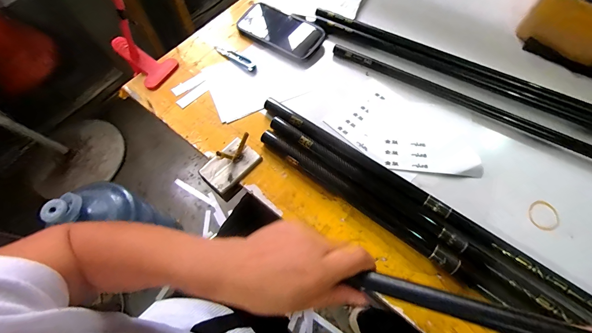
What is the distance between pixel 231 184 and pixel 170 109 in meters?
0.180

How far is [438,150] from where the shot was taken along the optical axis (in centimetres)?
43.2

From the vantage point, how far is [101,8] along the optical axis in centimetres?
117.3

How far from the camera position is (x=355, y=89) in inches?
19.14

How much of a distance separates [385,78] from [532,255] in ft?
1.085

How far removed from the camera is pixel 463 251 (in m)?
0.341

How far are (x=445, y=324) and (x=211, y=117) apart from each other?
43.6 cm

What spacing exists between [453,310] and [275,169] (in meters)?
0.281

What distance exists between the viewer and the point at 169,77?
1.655 feet

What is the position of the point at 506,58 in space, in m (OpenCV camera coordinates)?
(0.373, -0.191, 0.504)

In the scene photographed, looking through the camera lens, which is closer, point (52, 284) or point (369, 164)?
point (52, 284)

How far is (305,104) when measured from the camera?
48.3 cm

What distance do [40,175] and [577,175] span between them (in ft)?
5.222

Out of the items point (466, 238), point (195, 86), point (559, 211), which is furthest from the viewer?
point (195, 86)

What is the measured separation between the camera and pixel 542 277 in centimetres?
33.2

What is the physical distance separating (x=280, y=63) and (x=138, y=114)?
98.7cm

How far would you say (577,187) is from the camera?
0.403 meters

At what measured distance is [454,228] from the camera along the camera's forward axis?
1.171 ft

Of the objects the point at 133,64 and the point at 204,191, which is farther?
the point at 204,191

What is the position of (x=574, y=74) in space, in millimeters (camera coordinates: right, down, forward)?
(465, -155, 475)

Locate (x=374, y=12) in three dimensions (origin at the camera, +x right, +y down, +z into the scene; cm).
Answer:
(15.4, -30.1, 55.6)

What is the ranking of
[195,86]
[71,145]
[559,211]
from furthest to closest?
1. [71,145]
2. [195,86]
3. [559,211]
